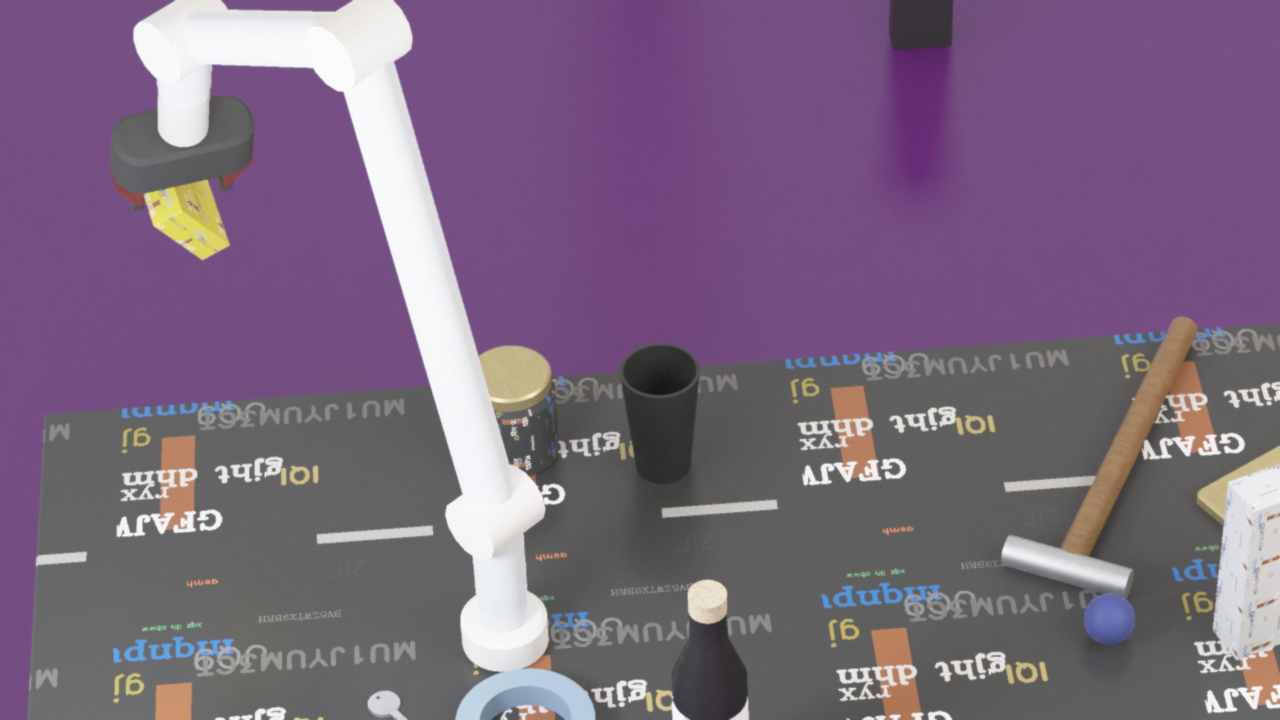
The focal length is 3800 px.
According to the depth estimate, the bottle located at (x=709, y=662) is 296 centimeters from the camera.
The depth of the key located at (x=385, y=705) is 317 centimeters.
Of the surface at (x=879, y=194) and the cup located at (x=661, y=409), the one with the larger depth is the surface at (x=879, y=194).
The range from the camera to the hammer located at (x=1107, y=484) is 330 centimeters.
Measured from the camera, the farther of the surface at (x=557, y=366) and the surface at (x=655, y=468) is the surface at (x=557, y=366).
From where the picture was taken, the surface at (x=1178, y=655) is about 318 centimeters away.
